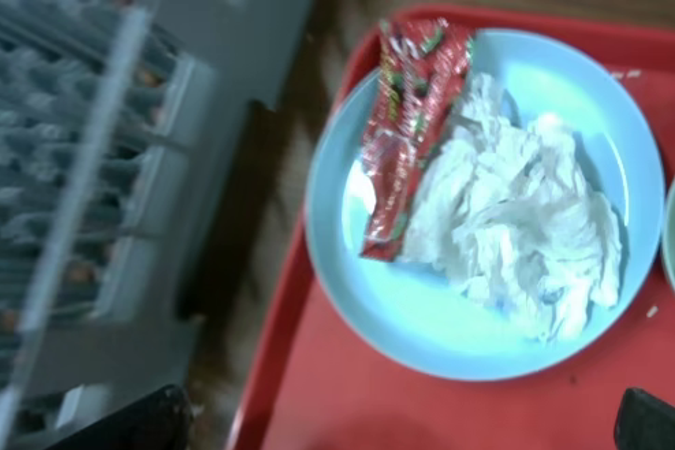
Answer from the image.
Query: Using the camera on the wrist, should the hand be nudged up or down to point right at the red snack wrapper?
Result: Up.
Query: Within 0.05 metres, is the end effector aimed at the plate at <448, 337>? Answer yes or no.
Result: No.
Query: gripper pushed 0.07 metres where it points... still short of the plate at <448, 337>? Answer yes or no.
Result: Yes.
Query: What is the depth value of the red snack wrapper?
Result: 0.244 metres.
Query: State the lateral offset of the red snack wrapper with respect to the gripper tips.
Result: 0.012 metres right.
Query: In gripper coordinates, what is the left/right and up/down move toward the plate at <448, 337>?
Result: 0.025 metres right, 0.077 metres down.
